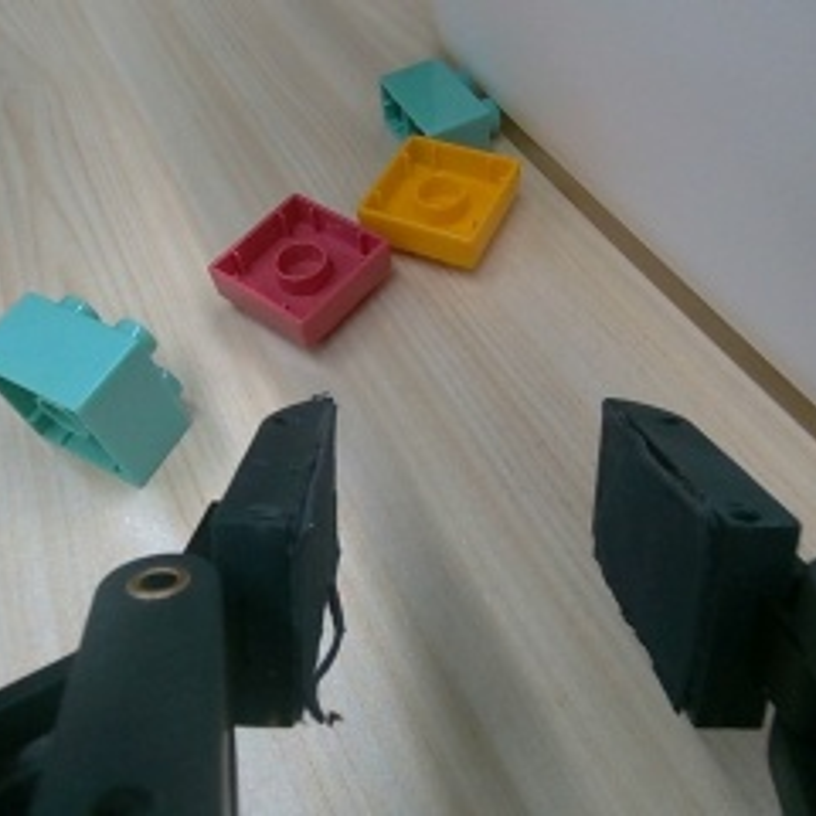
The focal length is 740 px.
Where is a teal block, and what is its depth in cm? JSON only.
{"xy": [73, 368], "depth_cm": 14.1}
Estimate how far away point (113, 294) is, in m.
0.194
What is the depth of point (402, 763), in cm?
12.7
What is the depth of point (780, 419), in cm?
15.7
